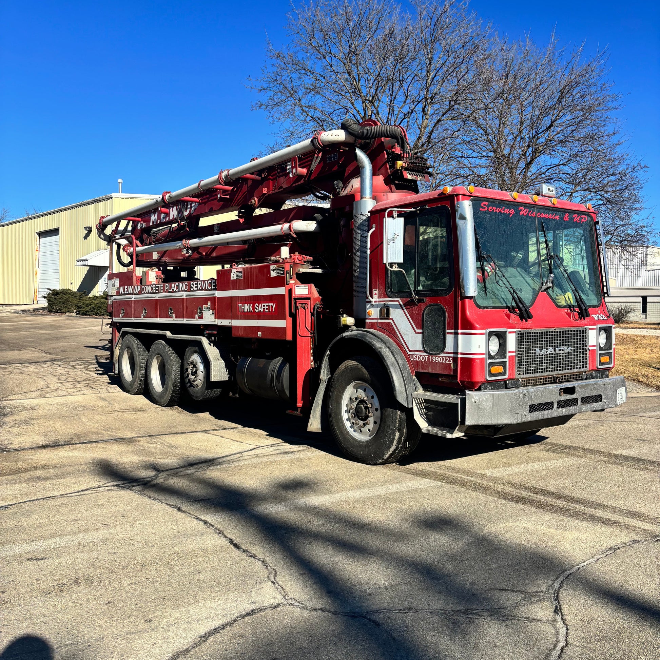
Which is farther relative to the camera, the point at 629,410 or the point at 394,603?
the point at 629,410

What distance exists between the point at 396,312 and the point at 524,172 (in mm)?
13913

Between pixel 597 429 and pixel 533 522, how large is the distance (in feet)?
14.2

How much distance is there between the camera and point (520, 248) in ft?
21.1

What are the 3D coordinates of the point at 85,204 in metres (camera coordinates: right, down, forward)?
(-14.10, -7.24, 37.59)

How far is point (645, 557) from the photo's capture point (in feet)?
14.0

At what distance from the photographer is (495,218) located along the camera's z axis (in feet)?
20.6

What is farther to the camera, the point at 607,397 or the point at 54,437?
the point at 54,437

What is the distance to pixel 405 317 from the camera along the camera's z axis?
6656mm

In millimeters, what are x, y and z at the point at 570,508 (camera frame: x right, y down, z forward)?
(1966, 1464, 5324)

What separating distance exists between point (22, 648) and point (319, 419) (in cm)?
448

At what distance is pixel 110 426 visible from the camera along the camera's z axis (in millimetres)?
9250

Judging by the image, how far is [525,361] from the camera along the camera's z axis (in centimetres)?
620

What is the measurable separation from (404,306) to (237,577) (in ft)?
11.3

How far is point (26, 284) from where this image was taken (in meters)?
44.4

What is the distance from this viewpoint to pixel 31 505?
5.56 m

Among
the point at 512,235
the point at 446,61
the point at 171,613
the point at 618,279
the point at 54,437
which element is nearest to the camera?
the point at 171,613

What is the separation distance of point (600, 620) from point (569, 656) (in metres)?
0.45

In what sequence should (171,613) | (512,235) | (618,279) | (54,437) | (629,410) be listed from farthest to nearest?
1. (618,279)
2. (629,410)
3. (54,437)
4. (512,235)
5. (171,613)

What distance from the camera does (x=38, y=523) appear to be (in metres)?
5.08

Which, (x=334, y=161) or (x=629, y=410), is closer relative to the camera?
(x=334, y=161)

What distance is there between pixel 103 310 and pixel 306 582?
29857 millimetres

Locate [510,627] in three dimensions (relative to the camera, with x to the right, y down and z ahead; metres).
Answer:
(0.93, 1.54, 3.36)
